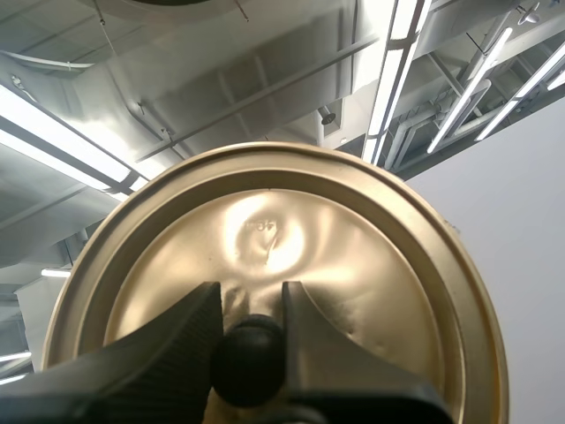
point (1,274) vs point (65,38) nearer camera:
point (65,38)
point (238,112) distance from viewpoint (feet):
6.8
straight-line distance point (1,274) to point (97,56) (feet):
7.6
estimated depth of point (97,56) (feet):
5.1
